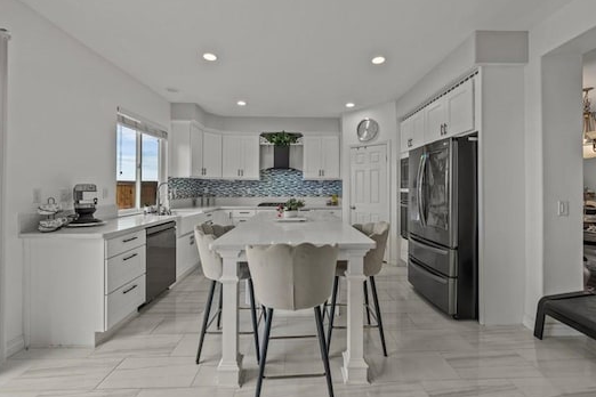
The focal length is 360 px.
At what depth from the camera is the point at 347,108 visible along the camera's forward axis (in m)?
5.81

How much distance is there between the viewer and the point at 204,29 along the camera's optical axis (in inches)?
117

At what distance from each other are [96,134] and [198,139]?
238 cm

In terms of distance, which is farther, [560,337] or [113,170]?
[113,170]

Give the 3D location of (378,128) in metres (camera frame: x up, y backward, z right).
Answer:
(1.12, -5.59, 1.28)

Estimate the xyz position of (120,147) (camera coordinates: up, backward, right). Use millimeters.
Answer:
(617, -4300, -2130)

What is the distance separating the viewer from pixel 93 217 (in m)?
3.34

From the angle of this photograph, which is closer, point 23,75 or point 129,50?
point 23,75

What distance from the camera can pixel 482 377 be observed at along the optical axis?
230 cm

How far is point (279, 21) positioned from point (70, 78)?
1.95m

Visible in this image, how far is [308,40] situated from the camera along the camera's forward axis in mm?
3170

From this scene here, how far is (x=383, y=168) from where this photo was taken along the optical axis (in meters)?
5.53

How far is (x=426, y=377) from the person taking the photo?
2.30 meters

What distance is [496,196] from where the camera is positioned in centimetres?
307

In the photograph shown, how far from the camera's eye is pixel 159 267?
3837 millimetres

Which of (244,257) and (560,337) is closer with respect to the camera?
(244,257)

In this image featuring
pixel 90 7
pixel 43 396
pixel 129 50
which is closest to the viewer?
pixel 43 396

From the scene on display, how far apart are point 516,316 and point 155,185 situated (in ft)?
15.5

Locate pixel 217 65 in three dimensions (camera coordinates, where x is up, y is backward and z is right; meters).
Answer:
(1.46, -3.85, -0.88)

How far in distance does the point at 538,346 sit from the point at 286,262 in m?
2.21

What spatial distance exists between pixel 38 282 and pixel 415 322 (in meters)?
3.06

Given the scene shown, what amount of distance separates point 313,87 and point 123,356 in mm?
3610

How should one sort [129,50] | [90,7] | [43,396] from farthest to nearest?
[129,50] > [90,7] > [43,396]
